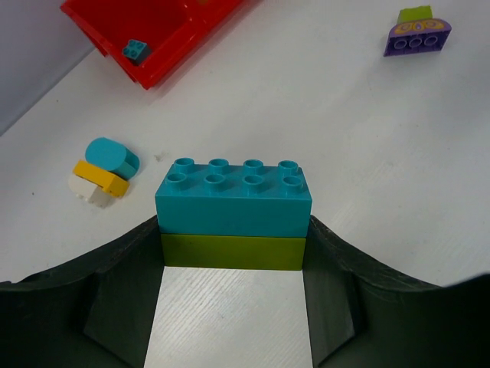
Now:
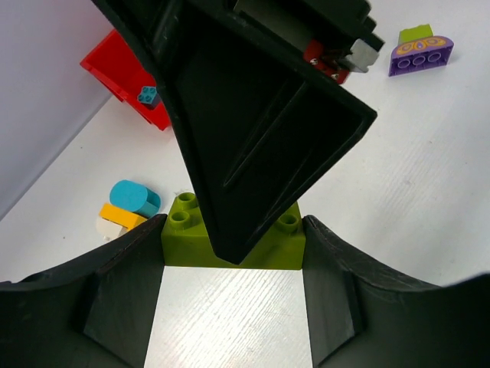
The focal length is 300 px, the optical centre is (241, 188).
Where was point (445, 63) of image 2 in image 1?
[440, 48]
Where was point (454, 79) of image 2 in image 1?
[447, 65]
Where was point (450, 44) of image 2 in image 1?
[448, 29]
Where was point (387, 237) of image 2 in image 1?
[366, 215]
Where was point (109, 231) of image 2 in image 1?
[82, 189]
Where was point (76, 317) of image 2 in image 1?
on the gripper
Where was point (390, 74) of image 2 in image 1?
[386, 54]
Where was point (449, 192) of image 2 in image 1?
[429, 176]
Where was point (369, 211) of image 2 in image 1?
[350, 188]
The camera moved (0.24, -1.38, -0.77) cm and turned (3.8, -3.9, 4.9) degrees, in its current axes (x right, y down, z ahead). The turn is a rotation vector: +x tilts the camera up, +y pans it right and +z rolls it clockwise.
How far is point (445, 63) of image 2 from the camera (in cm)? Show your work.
Match in image 1: (440, 48)
Lens distortion: small
With the camera's turn undone = (440, 48) rotated by (-3.8, 3.9, -4.9) degrees = (452, 48)
Disparity in y = 48 − 63 = -15 px
Pixels from centre = 48 − 188 = -140 px
Depth = (focal length × move down − pixels from centre × move ahead) / disparity = (300 × (-1.38) − (-140) × (-0.77)) / (-15) = (-414 − 107.8) / (-15) = -521.8 / (-15) = 34.8 cm
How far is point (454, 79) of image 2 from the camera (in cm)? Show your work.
Match in image 1: (447, 65)
Lens distortion: small
With the camera's turn undone = (447, 65) rotated by (-3.8, 3.9, -4.9) degrees = (461, 64)
Disparity in y = 64 − 79 = -15 px
Pixels from centre = 64 − 188 = -124 px
Depth = (focal length × move down − pixels from centre × move ahead) / disparity = (300 × (-1.38) − (-124) × (-0.77)) / (-15) = (-414 − 95.48) / (-15) = -509.48 / (-15) = 34.0 cm
